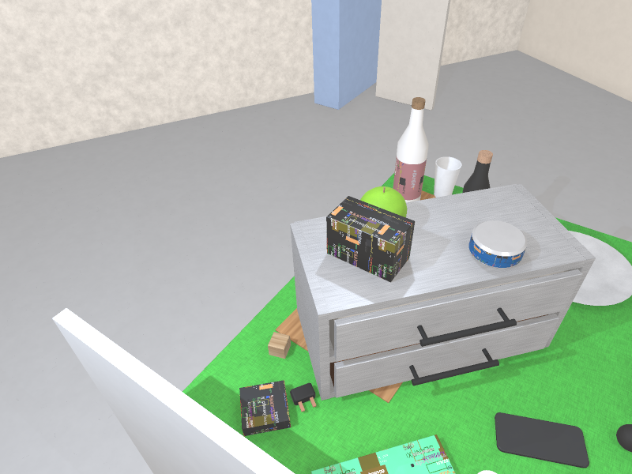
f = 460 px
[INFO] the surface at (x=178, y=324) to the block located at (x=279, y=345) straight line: 1351 millimetres
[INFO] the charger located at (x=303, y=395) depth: 819 millimetres
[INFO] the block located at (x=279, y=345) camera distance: 882 millimetres
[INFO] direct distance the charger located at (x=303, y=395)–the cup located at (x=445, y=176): 694 millimetres
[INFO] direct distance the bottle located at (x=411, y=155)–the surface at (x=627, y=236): 1988 millimetres
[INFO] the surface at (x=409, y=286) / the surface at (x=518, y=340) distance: 281 millimetres
